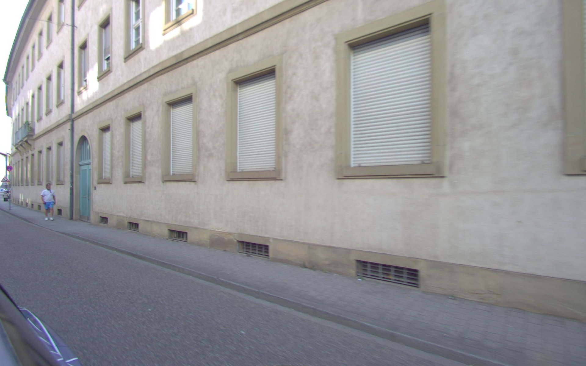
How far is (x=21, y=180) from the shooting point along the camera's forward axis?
26351 mm

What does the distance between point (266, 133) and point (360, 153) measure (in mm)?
2223

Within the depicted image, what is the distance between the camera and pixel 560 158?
340 cm

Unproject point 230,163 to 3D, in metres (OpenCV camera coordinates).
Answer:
(-1.30, -0.41, 6.87)

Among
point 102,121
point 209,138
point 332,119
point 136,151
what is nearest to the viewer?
point 332,119

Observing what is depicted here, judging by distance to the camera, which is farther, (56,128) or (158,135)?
(56,128)

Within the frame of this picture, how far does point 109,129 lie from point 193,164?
6.78 metres

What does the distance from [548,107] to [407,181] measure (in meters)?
1.77

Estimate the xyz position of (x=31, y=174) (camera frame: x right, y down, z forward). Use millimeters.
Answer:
(-19052, -528, 22561)

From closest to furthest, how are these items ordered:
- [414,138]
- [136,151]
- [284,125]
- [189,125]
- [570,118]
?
[570,118], [414,138], [284,125], [189,125], [136,151]

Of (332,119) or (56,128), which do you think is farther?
(56,128)

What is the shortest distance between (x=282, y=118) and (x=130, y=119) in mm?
7389

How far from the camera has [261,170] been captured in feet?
20.4

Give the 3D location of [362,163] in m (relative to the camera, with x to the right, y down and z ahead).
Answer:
(1.23, -0.30, 5.07)

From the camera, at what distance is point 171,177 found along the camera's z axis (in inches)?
330

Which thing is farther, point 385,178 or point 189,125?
point 189,125

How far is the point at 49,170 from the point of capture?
61.9 feet

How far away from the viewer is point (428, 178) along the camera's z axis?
4283mm

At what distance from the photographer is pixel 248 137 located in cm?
680

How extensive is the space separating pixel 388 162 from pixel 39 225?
15078 mm

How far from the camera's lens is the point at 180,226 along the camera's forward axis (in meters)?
8.14

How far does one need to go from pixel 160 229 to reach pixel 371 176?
652 cm

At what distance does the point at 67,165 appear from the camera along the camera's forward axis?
15.4 meters
